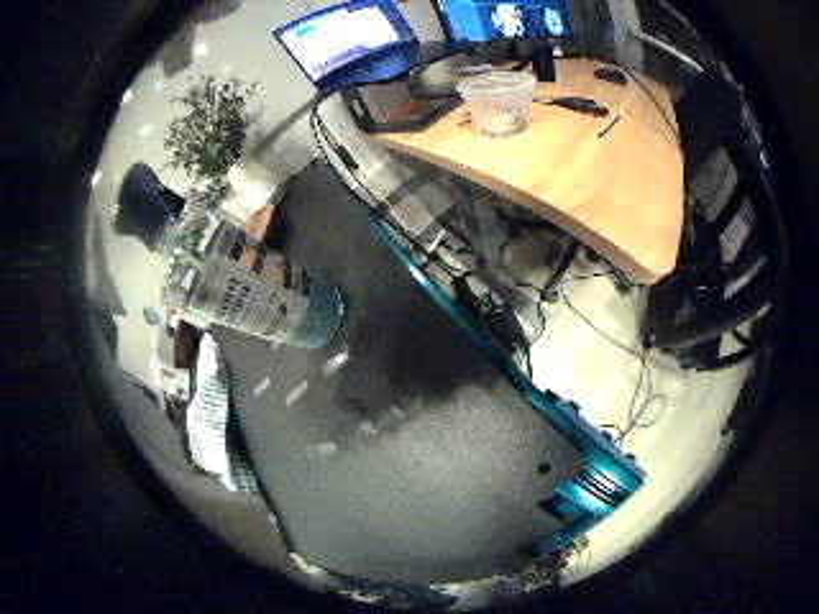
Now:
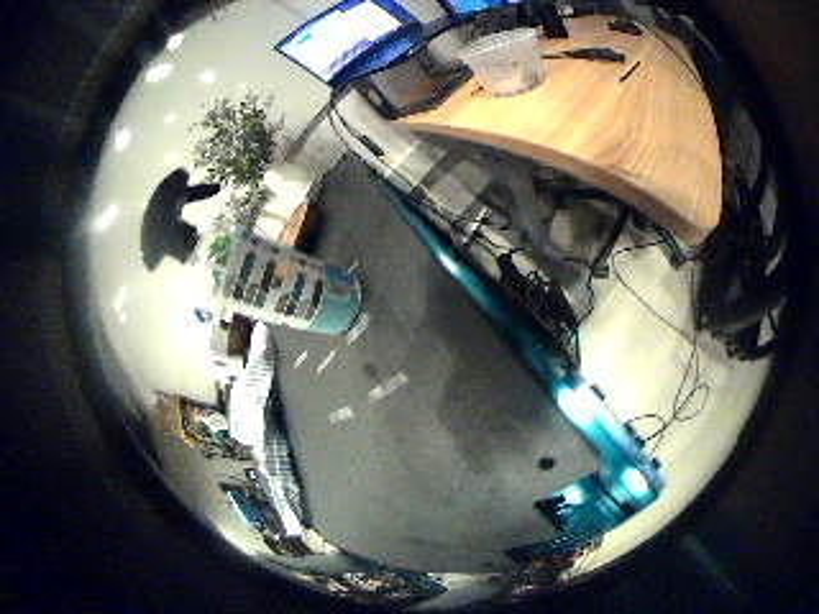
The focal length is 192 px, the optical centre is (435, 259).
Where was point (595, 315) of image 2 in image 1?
[545, 337]
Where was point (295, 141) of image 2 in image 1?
[266, 138]
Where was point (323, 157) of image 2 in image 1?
[290, 159]
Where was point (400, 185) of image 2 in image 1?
[367, 200]
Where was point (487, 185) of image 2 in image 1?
[448, 209]
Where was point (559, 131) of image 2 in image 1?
[539, 181]
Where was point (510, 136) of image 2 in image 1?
[493, 177]
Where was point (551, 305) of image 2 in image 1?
[504, 327]
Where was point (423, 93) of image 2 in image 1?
[406, 113]
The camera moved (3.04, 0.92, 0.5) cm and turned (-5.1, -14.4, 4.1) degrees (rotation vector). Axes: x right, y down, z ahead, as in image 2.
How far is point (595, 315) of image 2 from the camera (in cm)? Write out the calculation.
In image 1: (545, 337)
Lens distortion: too large to triangulate
Depth ~ 61.7 cm
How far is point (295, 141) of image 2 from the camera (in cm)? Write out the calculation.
In image 1: (266, 138)
Lens distortion: too large to triangulate
Depth ~ 48.8 cm
